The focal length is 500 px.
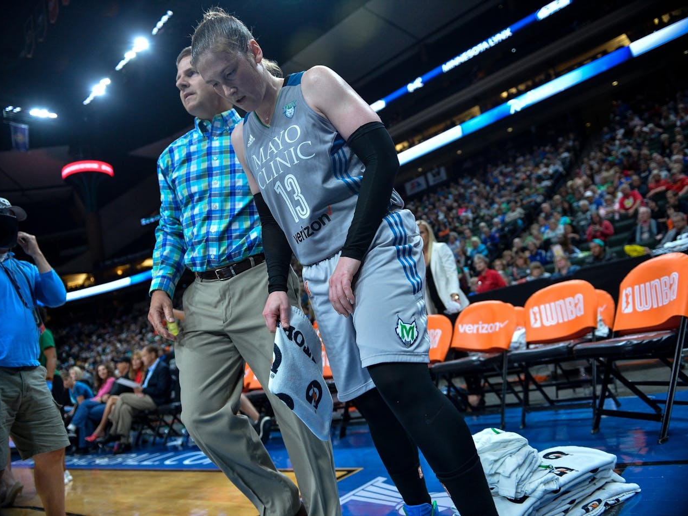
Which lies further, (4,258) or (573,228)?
(573,228)

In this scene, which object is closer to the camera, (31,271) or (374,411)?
(374,411)

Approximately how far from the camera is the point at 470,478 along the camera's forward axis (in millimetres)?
1125

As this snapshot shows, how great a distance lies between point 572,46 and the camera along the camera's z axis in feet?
44.2

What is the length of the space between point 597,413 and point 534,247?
7.06 meters

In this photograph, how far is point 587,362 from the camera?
513cm

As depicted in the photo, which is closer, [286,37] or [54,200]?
[286,37]

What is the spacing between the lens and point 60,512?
7.22ft

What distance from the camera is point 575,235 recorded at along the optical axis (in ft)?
30.7

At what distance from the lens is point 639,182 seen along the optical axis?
30.4 ft

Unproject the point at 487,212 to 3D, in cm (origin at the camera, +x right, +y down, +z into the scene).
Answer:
(393, -124, 1359)

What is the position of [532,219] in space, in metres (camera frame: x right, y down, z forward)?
(4.54, -0.93, 11.99)

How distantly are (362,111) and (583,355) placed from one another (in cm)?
206

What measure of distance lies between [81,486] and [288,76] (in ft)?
12.3

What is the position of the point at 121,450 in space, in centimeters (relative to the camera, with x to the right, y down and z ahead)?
(-271, 235, 610)

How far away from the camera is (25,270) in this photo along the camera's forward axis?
8.16ft

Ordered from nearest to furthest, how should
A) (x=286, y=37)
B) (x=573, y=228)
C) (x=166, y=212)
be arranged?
(x=166, y=212), (x=573, y=228), (x=286, y=37)

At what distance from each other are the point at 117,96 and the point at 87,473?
42.0 feet

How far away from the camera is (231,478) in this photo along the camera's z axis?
174 cm

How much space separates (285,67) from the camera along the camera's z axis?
604 inches

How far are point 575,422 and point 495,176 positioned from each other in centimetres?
1283

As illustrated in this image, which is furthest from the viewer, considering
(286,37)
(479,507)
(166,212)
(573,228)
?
(286,37)

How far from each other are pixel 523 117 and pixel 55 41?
42.2 feet
